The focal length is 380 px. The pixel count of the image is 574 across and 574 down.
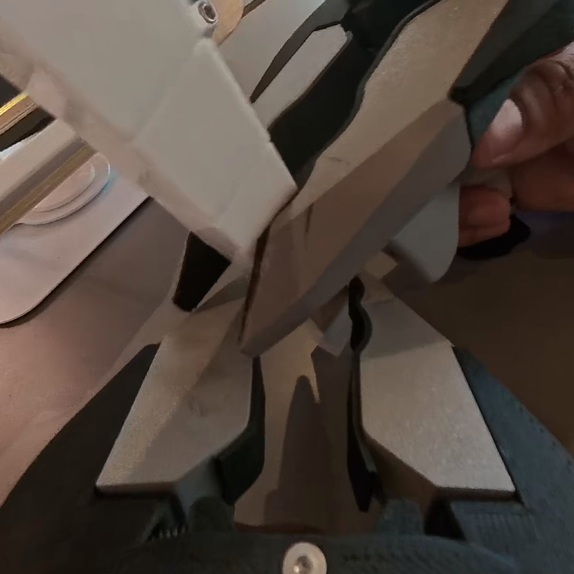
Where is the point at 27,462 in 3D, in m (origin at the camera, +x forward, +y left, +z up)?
(0.194, 0.130, -0.090)

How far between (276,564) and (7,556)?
0.039 meters

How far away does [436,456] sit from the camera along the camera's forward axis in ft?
0.213

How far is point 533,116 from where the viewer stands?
0.098m

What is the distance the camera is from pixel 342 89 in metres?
0.115

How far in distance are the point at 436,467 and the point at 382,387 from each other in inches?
0.79

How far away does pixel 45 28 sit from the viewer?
4.5 centimetres

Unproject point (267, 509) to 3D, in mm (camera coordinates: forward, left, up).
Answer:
(153, 7, -93)

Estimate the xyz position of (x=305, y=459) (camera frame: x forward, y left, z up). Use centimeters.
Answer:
(16.1, -0.9, -7.6)

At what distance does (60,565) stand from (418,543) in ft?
0.166

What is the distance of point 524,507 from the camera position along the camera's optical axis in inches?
2.22

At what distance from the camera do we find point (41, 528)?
0.058 metres

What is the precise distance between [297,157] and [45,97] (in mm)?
73

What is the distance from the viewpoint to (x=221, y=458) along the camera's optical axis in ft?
0.220

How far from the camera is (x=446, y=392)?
78mm

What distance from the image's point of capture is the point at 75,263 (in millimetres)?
273
